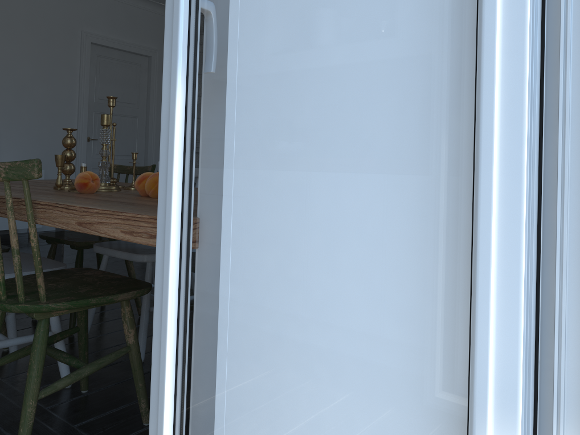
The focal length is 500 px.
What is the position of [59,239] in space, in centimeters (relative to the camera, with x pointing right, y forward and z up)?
(-113, 250, -11)

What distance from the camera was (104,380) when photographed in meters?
1.98

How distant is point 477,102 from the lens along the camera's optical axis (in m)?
0.49

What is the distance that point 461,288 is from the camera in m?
16.3

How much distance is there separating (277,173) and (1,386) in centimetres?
1465

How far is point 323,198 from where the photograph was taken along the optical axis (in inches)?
658

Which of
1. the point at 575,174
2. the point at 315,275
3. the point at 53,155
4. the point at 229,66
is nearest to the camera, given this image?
the point at 575,174

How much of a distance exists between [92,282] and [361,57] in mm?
15748

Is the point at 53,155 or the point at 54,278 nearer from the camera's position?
the point at 54,278

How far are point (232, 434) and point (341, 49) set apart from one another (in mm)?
11919

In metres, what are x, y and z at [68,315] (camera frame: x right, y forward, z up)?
(-1.19, 2.77, -0.52)

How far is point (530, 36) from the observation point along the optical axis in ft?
1.55

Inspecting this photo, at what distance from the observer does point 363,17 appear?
15.7m

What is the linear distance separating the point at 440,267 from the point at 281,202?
5540 millimetres

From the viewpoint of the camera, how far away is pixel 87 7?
19.8 ft

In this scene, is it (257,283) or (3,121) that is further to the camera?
(257,283)

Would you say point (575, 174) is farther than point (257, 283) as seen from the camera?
No

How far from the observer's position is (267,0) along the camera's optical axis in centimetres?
1503

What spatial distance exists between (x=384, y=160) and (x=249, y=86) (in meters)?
5.13

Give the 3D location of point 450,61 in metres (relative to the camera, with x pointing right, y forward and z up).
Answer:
(5.25, 15.89, 5.06)

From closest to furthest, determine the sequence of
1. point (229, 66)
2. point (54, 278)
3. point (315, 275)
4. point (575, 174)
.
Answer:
point (575, 174) < point (54, 278) < point (229, 66) < point (315, 275)

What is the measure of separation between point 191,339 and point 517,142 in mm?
15008

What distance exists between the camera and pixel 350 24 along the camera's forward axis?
620 inches
